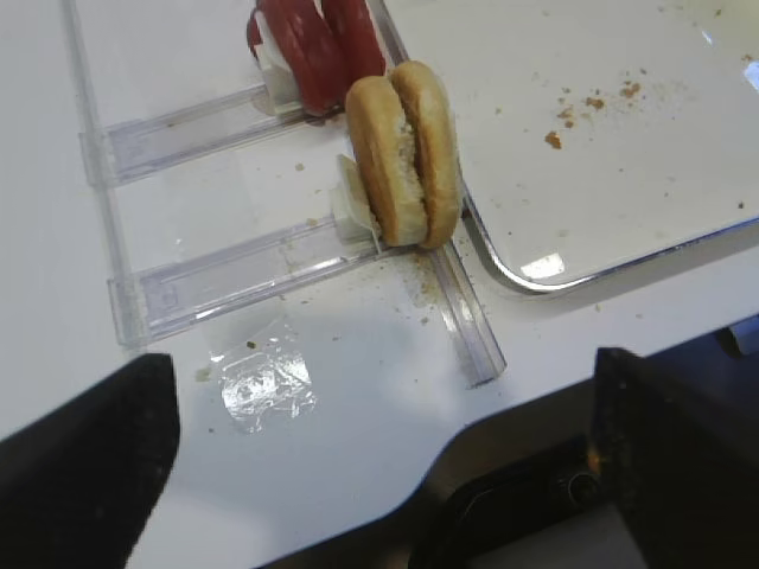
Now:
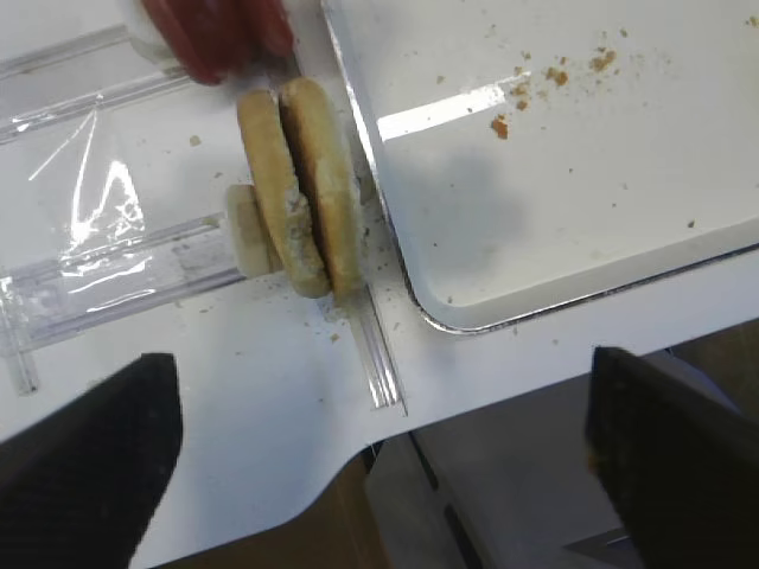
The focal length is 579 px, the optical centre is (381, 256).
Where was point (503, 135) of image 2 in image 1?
[557, 146]
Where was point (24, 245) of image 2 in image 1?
[152, 253]
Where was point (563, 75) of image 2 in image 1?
[600, 101]
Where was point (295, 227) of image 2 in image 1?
[403, 148]
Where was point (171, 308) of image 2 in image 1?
[276, 301]
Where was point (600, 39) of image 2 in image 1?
[625, 76]
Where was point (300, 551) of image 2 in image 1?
out of view
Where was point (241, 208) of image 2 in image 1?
[349, 172]
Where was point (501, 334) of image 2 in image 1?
[584, 309]
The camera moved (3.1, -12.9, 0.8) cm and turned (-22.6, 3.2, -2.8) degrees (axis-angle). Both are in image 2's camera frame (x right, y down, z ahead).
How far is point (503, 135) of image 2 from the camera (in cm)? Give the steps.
Match in image 1: (557, 146)
Lens distortion: small
Corrected for the turn = (557, 146) rotated by (22.6, -3.2, 2.8) degrees = (561, -110)
Parallax in y = -110 − 135 = -245 px
Pixels from centre = -110 − 256 = -366 px
Depth = (focal length × move down − pixels from centre × move ahead) ÷ parallax = (579 × (-12.9) − (-366) × 0.8) ÷ (-245) = (-7469.1 − (-292.8)) ÷ (-245) = -7176.3 ÷ (-245) = 29.3 cm
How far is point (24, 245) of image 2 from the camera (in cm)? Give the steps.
Match in image 1: (152, 253)
Lens distortion: small
Corrected for the turn = (152, 253) rotated by (22.6, -3.2, 2.8) degrees = (97, -6)
Parallax in y = -6 − 245 = -251 px
Pixels from centre = -6 − 256 = -262 px
Depth = (focal length × move down − pixels from centre × move ahead) ÷ parallax = (579 × (-12.9) − (-262) × 0.8) ÷ (-251) = (-7469.1 − (-209.6)) ÷ (-251) = -7259.5 ÷ (-251) = 28.9 cm
